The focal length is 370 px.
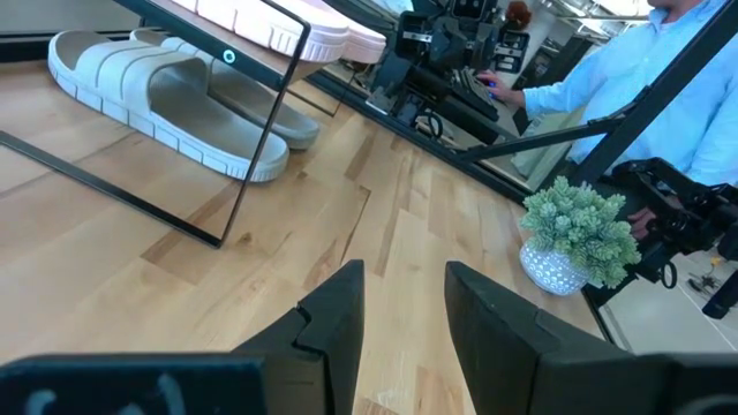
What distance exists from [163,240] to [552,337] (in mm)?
271

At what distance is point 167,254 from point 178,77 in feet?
0.716

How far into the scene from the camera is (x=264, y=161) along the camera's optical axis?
1.169ft

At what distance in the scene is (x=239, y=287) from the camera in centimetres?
26.3

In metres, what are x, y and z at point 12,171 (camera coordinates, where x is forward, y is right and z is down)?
(0.256, -0.249, -0.028)

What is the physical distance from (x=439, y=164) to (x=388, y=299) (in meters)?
0.330

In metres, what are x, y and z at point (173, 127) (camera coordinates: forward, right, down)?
(0.339, -0.182, -0.077)

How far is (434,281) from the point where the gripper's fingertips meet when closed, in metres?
0.263

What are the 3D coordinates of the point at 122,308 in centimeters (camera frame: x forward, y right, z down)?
(21.8, -14.7, 5.7)

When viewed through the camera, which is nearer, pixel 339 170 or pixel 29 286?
pixel 29 286

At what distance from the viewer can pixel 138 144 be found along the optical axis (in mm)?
329

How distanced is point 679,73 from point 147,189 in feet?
2.645

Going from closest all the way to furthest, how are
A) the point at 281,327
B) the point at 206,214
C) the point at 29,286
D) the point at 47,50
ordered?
the point at 281,327, the point at 29,286, the point at 206,214, the point at 47,50

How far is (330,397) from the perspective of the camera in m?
0.060

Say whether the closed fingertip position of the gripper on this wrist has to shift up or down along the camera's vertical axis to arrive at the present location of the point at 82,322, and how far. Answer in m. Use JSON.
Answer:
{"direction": "down", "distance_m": 0.042}

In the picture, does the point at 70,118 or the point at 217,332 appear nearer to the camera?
the point at 217,332

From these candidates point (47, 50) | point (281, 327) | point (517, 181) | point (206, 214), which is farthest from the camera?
point (517, 181)

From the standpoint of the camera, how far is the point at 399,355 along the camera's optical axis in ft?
0.916

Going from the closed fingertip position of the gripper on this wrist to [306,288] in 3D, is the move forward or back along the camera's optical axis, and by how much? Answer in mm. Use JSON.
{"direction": "forward", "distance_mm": 179}

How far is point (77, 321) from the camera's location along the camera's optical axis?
0.666ft

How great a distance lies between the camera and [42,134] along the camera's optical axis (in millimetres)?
292

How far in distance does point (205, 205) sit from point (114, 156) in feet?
0.283

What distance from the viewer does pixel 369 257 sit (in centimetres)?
34.8

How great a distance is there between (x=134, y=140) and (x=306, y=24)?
20.2 cm

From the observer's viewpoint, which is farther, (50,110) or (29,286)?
(50,110)

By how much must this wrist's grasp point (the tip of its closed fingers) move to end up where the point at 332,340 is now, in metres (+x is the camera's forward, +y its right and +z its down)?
(-0.048, -0.017, 0.002)

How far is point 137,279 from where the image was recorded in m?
0.235
